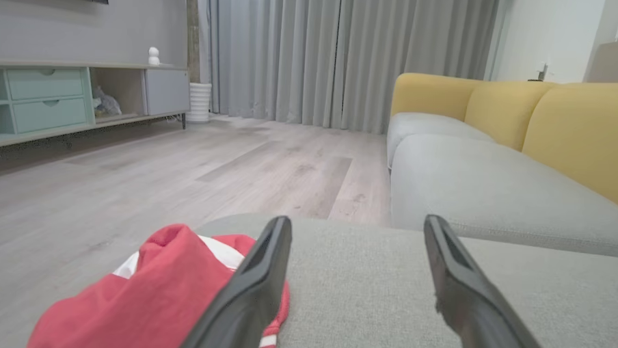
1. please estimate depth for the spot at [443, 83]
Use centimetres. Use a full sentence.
Along the camera's viewing axis, the spot at [443, 83] is 274.2 cm out.
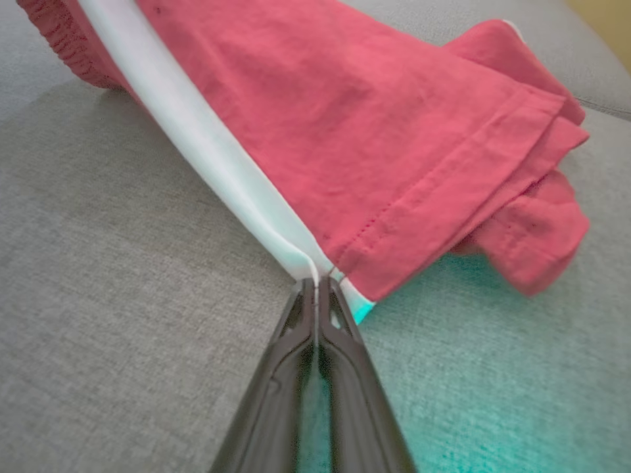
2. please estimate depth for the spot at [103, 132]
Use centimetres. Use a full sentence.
Along the camera's viewing axis, the spot at [103, 132] is 15.0 cm out.
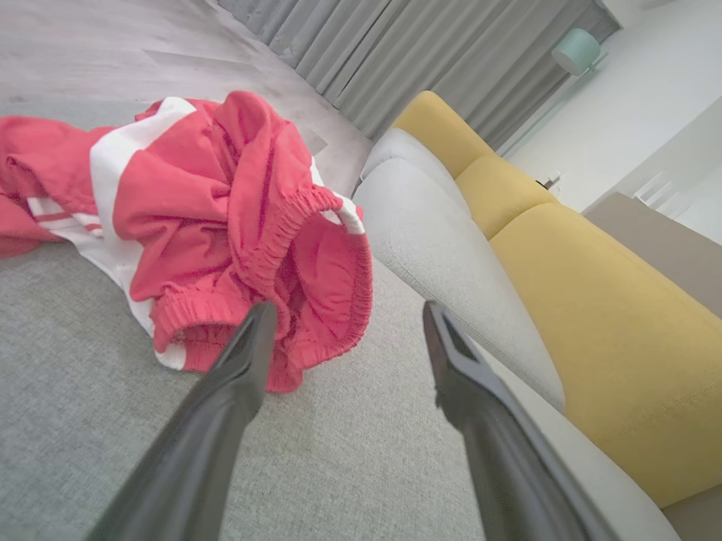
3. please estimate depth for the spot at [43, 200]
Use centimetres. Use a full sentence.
Along the camera's viewing axis, the spot at [43, 200] is 17.7 cm out.
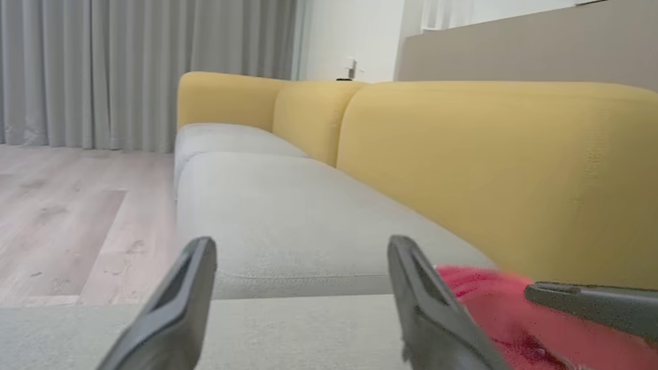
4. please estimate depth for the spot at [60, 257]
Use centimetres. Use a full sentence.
Along the camera's viewing axis, the spot at [60, 257] is 137.0 cm out.
